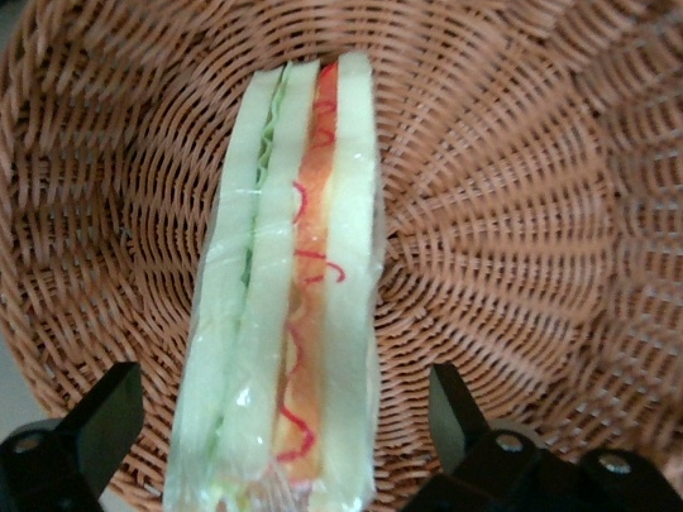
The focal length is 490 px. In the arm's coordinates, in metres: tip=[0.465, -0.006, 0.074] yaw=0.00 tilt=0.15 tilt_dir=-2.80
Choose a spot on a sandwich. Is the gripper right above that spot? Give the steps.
Sandwich: at (291, 323)
Going straight down, the gripper lands at: (289, 372)
Error right in the picture ≈ 0.006 m
Error up in the picture ≈ 0.029 m
Picture right, in the arm's axes = (cos(yaw), sin(yaw)) = (cos(0.00), sin(0.00)) = (1.000, 0.000)
Picture up, in the arm's axes = (-sin(yaw), cos(yaw)) = (0.000, 1.000)
Move = error right × picture right + error up × picture up = 0.006 × (1.000, 0.000) + 0.029 × (0.000, 1.000) = (0.006, 0.029) m
Target = tip + move = (0.465, -0.006) + (0.006, 0.029) = (0.471, 0.023) m
Distance to move = √(0.006² + 0.029²) = 0.030 m
Lined up (within 0.02 m)? 0.030 ≥ 0.02, so no
